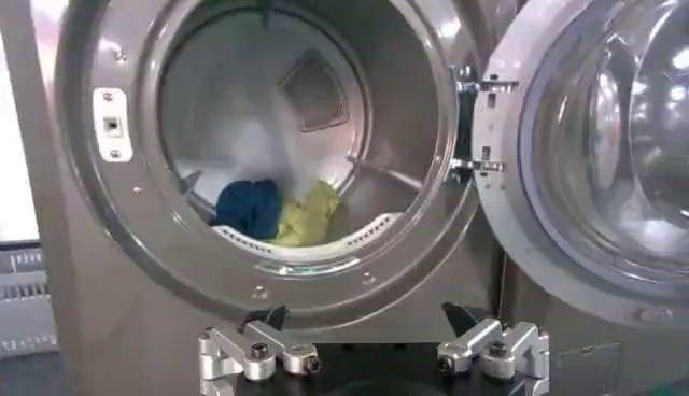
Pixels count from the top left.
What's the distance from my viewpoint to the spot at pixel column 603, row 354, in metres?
Roughly 0.215 metres from the viewpoint.
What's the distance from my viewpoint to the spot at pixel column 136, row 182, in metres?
Roughly 0.133 metres from the viewpoint.
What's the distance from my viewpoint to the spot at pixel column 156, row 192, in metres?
Roughly 0.136 metres from the viewpoint.
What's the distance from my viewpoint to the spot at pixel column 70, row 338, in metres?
Roughly 0.141 metres from the viewpoint.
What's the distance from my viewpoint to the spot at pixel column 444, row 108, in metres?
Roughly 0.158 metres from the viewpoint.
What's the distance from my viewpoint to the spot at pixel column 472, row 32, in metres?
Roughly 0.151 metres from the viewpoint.
